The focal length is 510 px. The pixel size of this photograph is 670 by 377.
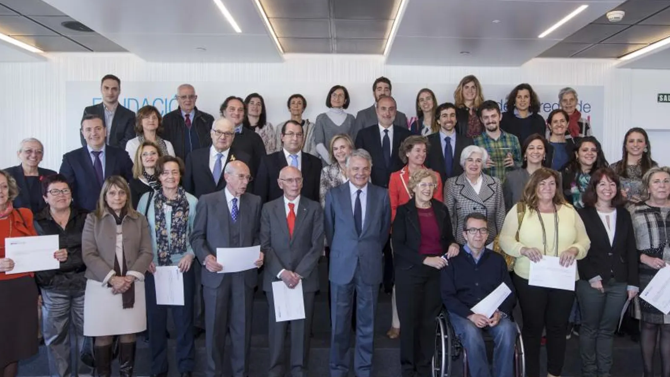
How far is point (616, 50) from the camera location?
6.59 meters

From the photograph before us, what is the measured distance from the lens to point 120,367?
3870 millimetres

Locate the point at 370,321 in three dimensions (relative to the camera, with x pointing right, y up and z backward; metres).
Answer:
(0.28, -1.05, -4.06)

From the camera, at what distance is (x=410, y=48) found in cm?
615

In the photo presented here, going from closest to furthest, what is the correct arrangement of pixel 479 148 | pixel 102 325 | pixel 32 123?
1. pixel 102 325
2. pixel 479 148
3. pixel 32 123

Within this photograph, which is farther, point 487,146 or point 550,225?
point 487,146

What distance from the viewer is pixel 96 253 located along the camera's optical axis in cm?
370

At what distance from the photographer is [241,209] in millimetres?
3989

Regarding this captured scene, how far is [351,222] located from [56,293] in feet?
7.59

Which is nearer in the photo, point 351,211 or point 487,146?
point 351,211

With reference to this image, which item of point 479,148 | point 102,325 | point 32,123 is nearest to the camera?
point 102,325

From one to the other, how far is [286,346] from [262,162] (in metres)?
1.67

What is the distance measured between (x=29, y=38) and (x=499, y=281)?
5930 millimetres

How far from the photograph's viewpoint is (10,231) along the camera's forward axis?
3.41 meters

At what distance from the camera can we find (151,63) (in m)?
6.94

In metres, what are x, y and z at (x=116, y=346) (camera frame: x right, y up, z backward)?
(-1.80, -1.30, -4.15)

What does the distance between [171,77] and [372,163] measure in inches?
142

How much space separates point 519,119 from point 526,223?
1.96 meters

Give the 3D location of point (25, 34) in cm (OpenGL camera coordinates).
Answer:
(-361, 179, -594)

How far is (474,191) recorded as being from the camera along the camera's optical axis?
14.1ft

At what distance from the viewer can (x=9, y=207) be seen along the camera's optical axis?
347cm

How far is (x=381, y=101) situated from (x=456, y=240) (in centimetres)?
159
